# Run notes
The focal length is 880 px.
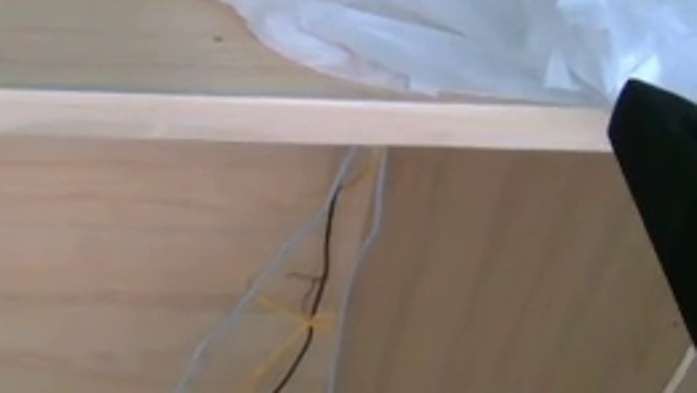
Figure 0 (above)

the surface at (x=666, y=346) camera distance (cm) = 48.5
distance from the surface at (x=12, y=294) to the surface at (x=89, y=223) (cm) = 15.5
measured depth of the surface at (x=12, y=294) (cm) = 101.5
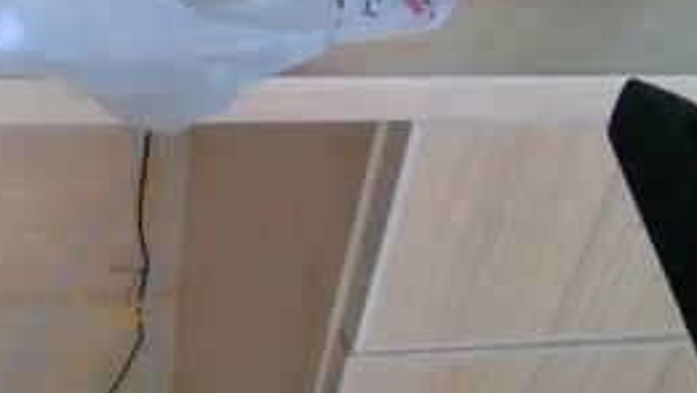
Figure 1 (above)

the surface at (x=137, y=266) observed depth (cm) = 98.6
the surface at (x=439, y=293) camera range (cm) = 39.7
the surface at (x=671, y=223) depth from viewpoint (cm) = 12.5
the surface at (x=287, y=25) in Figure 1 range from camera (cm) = 26.1
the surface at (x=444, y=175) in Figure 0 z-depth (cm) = 77.2
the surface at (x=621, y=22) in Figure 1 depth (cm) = 37.2
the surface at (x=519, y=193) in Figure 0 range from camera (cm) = 63.8
